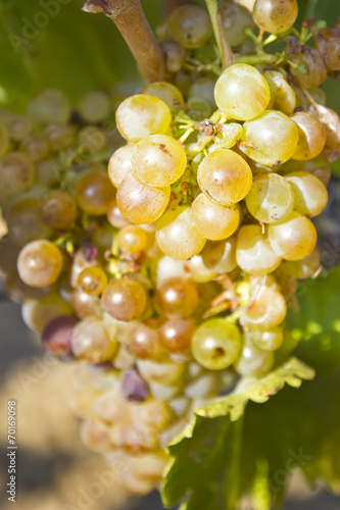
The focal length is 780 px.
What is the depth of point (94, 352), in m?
0.273
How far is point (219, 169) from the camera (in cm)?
20.6
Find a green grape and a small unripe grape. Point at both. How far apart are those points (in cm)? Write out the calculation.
Green grape: at (242, 92), depth ≈ 20.9 cm
Small unripe grape: at (270, 139), depth ≈ 21.3 cm
Offset in the image plane ≈ 1.4 cm
Depth offset = 21.3 - 20.9 = 0.4 cm
Distance = √(offset in the image plane² + depth offset²) = √(1.4² + 0.4²) = 1.5 cm
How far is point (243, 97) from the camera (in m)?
0.209
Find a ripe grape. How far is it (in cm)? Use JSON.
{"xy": [225, 176], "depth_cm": 20.6}
